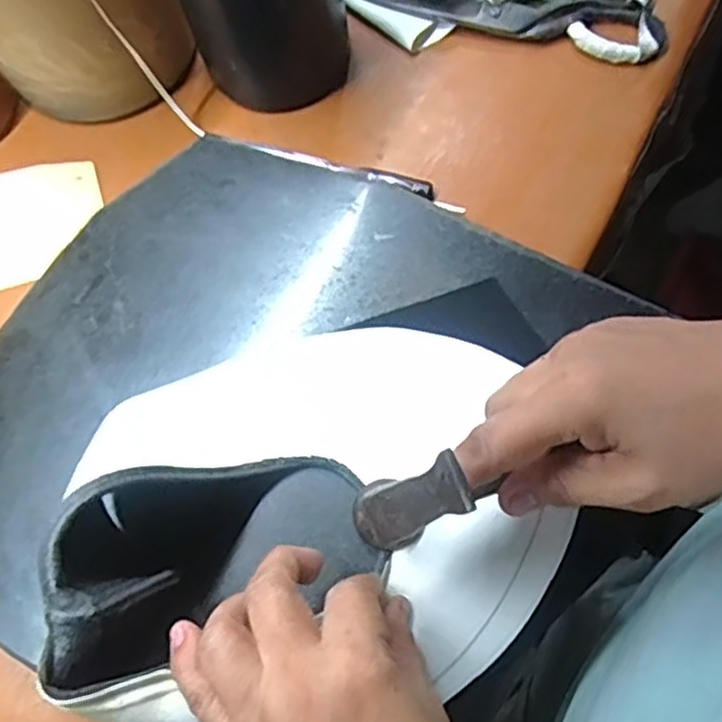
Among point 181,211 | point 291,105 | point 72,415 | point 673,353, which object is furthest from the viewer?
point 291,105

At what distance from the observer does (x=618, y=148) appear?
43.9 cm

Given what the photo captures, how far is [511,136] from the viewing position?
0.447 metres

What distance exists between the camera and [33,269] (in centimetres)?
44.4

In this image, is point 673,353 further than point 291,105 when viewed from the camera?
No

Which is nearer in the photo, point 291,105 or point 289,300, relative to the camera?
point 289,300

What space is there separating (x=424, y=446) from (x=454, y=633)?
9.5cm

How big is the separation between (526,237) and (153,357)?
23.0cm

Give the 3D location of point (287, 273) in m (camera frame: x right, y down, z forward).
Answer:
(-0.040, -0.048, 0.407)

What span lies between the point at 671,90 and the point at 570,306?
0.184 metres

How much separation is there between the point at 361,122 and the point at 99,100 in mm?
160

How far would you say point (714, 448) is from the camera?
0.789ft

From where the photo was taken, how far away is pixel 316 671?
0.253 metres

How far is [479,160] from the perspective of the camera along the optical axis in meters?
0.443

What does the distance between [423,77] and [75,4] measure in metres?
0.201

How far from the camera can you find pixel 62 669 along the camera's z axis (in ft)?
0.875

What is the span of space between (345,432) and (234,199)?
0.515 feet

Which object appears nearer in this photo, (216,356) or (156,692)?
(156,692)

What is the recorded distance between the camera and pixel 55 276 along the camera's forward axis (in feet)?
1.375

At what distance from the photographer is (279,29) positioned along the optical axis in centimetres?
42.2

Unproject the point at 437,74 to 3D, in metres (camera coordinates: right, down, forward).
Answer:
(0.050, -0.181, 0.466)

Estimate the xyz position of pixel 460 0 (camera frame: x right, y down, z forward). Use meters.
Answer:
(0.065, -0.229, 0.470)

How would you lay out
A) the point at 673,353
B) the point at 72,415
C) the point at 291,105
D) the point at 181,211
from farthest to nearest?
the point at 291,105, the point at 181,211, the point at 72,415, the point at 673,353
